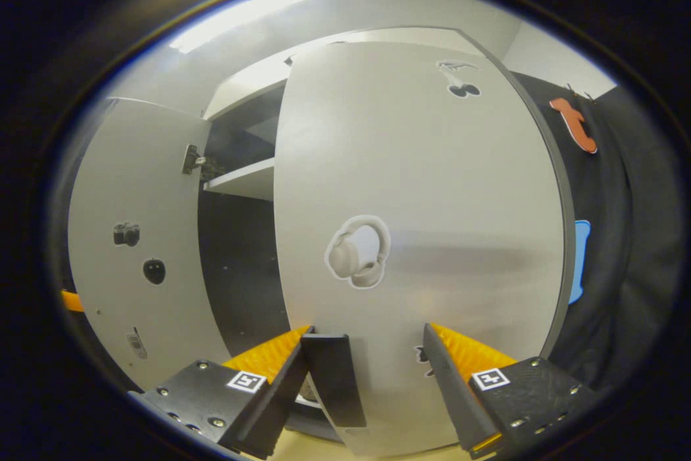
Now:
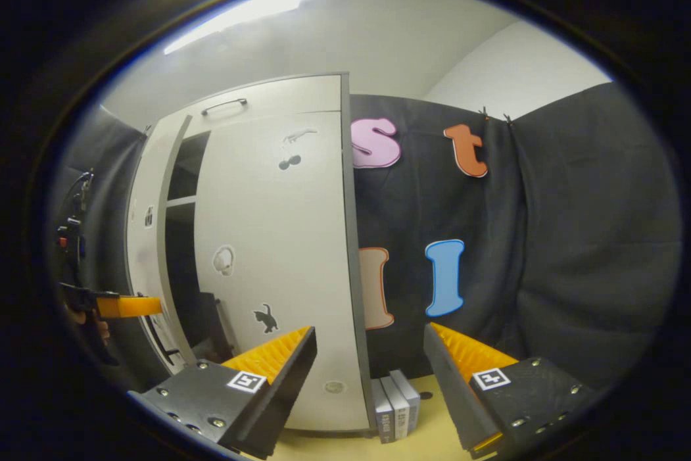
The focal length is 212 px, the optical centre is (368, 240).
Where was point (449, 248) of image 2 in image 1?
[582, 230]
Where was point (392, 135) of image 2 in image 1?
hidden
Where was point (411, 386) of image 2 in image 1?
hidden
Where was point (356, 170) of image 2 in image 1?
hidden
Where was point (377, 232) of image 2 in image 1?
hidden
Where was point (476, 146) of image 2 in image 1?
[580, 121]
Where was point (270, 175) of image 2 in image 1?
[440, 103]
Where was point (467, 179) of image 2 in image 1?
[584, 154]
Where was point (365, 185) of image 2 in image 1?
hidden
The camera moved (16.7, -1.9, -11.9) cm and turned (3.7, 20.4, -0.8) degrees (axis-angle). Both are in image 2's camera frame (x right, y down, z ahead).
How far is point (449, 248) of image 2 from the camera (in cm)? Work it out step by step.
In image 1: (582, 230)
Lens distortion: too large to triangulate
Depth by eye ≈ 72.4 cm
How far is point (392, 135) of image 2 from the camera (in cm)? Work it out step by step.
In image 1: hidden, so can't triangulate
Depth by eye ≈ 68.6 cm
